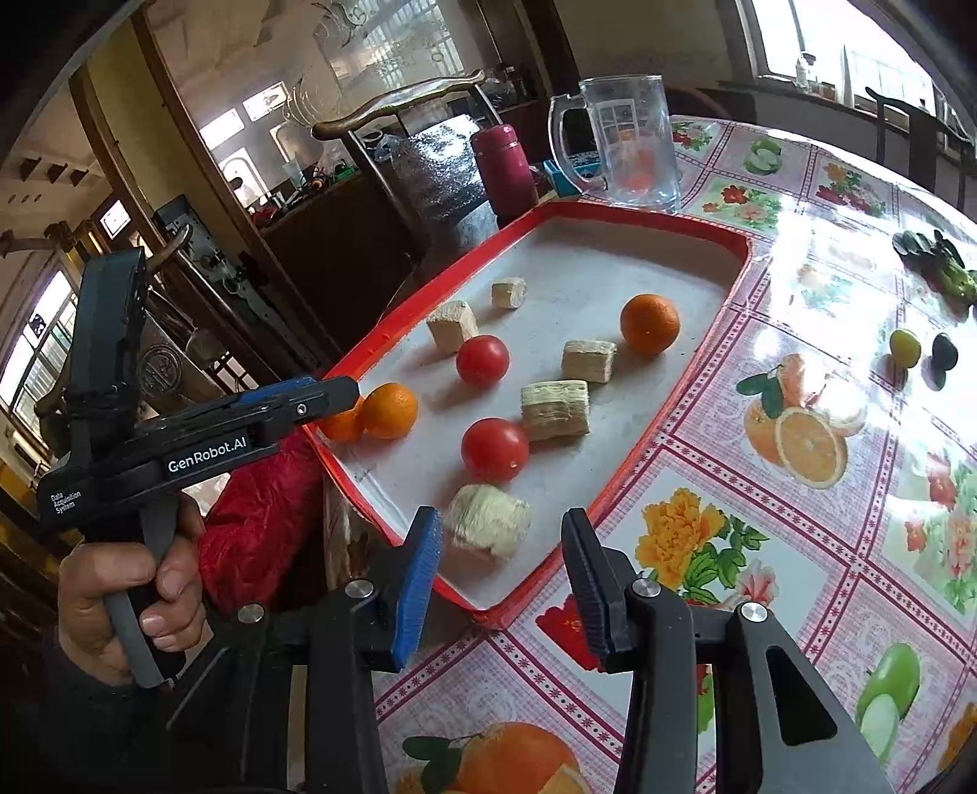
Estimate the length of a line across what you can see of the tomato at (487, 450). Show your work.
True size: about 3.2 cm
Edges: (461, 450), (529, 450)
Apparent size = 529 - 461 = 68 px
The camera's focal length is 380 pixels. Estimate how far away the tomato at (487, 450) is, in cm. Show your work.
Distance = focal length * true size / apparent size = 380 * 3.2 / 68 = 17.9 cm
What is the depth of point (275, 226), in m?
0.85
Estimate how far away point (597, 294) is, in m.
0.26
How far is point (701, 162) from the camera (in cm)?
32.8
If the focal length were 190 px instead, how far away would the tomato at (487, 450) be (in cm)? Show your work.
Distance = focal length * true size / apparent size = 190 * 3.2 / 68 = 8.9 cm
